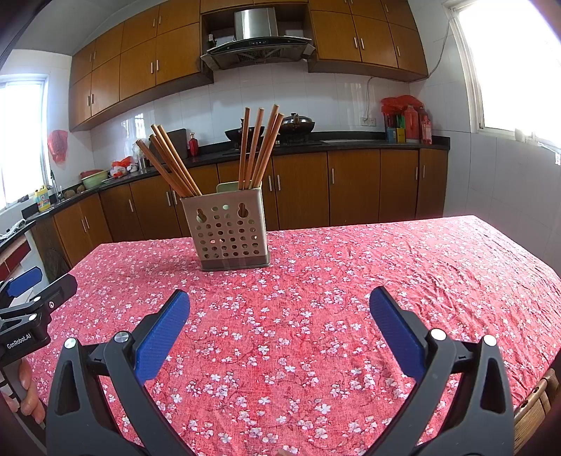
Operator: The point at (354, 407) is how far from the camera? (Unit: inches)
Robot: 6 inches
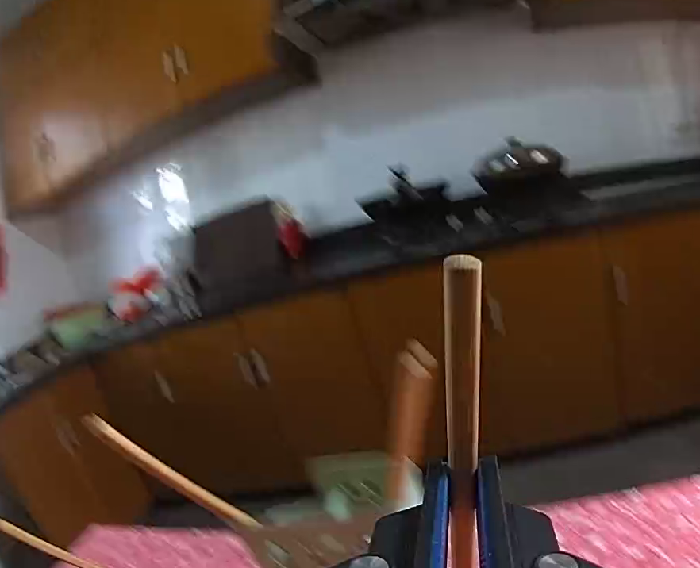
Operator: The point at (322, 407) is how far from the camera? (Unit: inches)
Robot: 62 inches
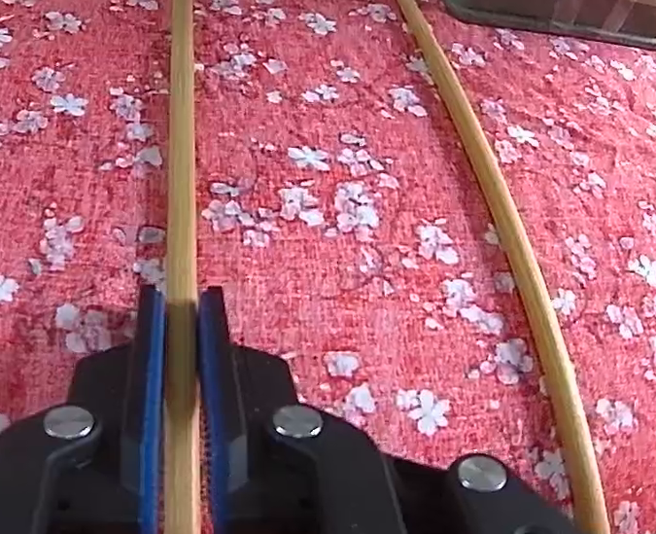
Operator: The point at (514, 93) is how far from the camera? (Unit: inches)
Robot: 8 inches
